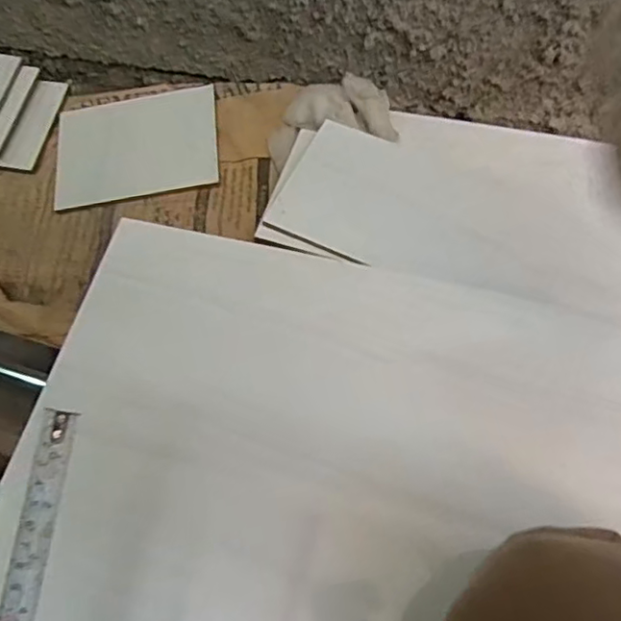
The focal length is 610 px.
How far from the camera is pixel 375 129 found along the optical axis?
721 mm

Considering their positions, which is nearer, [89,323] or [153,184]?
[89,323]

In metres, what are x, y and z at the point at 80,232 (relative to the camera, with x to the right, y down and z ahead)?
(-0.286, -0.097, 0.757)

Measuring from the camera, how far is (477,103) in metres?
0.737

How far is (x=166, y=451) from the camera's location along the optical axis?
0.500m

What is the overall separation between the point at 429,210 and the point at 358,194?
0.080m

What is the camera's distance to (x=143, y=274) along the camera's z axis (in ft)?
1.941

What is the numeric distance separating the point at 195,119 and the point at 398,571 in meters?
0.588

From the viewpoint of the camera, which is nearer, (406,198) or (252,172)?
(406,198)

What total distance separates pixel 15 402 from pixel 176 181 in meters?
0.317

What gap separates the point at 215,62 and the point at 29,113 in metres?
0.264

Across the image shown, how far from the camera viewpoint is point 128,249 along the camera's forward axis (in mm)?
604

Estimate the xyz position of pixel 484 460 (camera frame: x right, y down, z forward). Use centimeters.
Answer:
(15.1, 13.0, 52.6)

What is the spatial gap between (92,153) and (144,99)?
0.337 feet

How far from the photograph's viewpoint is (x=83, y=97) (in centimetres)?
83.1

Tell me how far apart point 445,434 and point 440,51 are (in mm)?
424

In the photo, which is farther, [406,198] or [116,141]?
[116,141]

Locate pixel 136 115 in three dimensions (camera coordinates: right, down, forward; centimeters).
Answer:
(-23.0, -25.7, 80.4)

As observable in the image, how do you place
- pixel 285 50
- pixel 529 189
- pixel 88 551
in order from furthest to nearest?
pixel 285 50, pixel 529 189, pixel 88 551

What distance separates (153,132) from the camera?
31.16 inches

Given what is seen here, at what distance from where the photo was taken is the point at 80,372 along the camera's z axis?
0.529m

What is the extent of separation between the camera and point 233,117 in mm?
776

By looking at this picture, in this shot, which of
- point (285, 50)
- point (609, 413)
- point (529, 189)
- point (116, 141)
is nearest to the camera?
point (609, 413)
